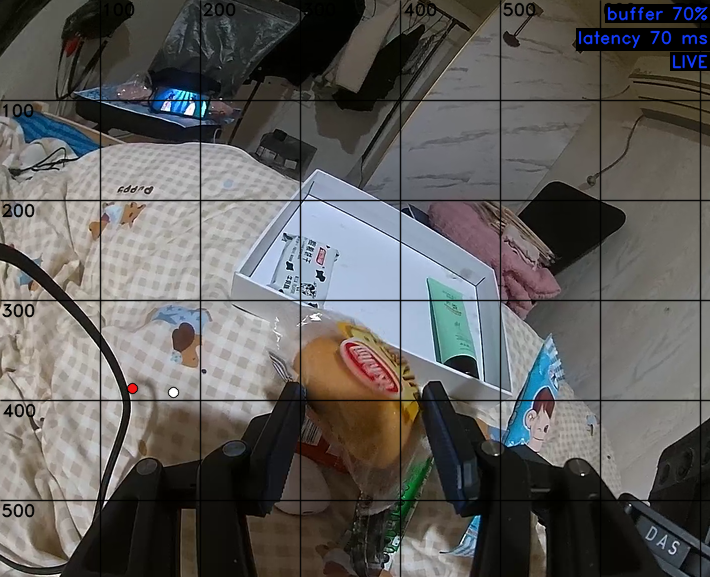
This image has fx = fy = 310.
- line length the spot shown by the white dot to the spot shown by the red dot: 2.9 centimetres.
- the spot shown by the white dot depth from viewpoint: 16.7 centimetres.
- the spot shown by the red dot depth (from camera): 15.0 centimetres.
